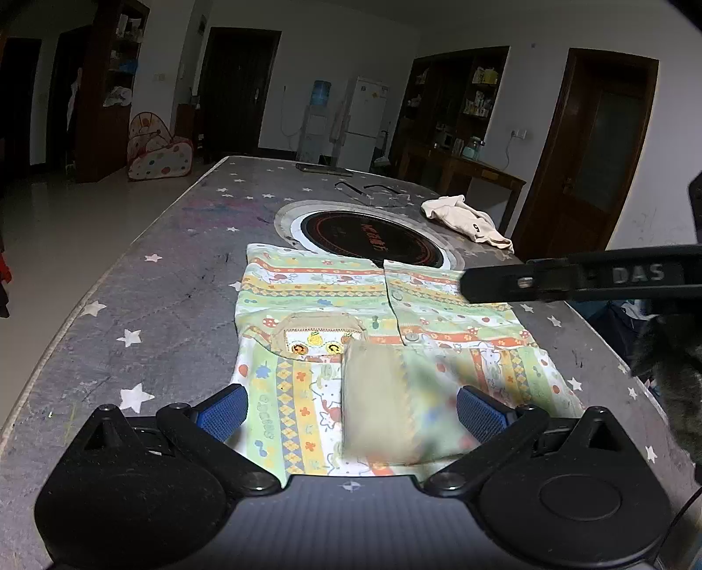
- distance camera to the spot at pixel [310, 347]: 0.260 m.
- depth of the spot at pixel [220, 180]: 0.647 m.
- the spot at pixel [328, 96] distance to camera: 4.048 m.
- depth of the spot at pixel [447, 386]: 0.227 m.
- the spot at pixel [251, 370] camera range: 0.210 m.
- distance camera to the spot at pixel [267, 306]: 0.295 m.
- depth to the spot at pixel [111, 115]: 2.391 m.
